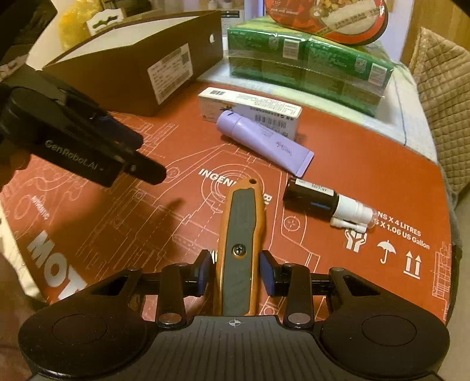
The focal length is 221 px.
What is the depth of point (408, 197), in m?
0.199
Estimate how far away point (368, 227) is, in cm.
17.5
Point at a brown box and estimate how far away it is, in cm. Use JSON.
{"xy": [132, 73], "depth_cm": 23.1}
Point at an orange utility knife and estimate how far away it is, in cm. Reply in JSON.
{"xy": [239, 234], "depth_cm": 14.7}
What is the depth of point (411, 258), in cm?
15.9
